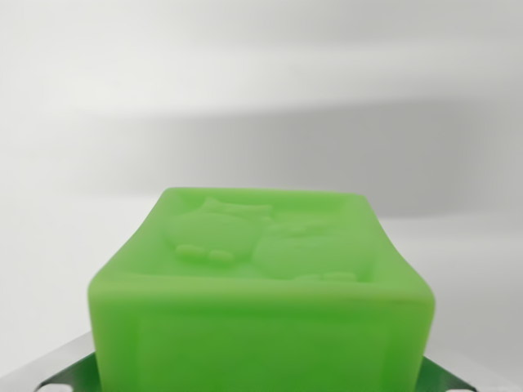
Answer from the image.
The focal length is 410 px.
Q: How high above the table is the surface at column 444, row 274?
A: 0.0 centimetres
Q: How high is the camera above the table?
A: 21.2 centimetres
